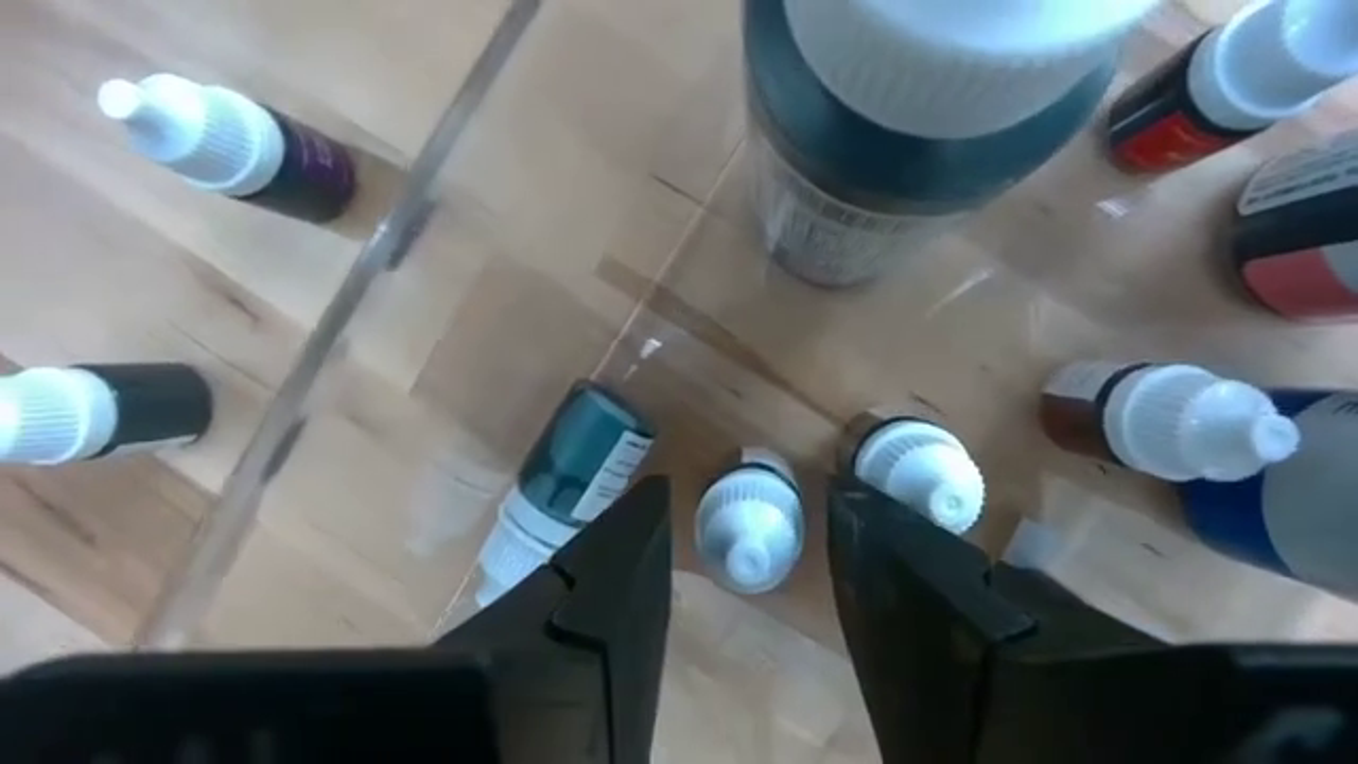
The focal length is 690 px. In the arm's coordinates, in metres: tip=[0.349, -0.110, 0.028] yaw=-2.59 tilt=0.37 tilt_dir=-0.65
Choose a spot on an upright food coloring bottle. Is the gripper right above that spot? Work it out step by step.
Upright food coloring bottle: pixel (747, 516)
Going straight down, the gripper lands at: (755, 501)
Error right in the image ≈ -0.001 m
Error up in the image ≈ -0.001 m
Image right, in the arm's axes = (cos(yaw), sin(yaw)) = (cos(-2.59), sin(-2.59)) = (-0.852, -0.524)
Image up, in the arm's axes = (-sin(yaw), cos(yaw)) = (0.524, -0.852)
Move = error right × image right + error up × image up = -0.001 × (-0.852, -0.524) + (-0.001) × (0.524, -0.852) = (0.000, 0.001) m
Goal = tip + move = (0.349, -0.110) + (0.000, 0.001) = (0.349, -0.109) m
Distance to move = √(0.000² + 0.001²) = 0.001 m
Lined up (within 0.02 m)? 0.001 < 0.02, so yes
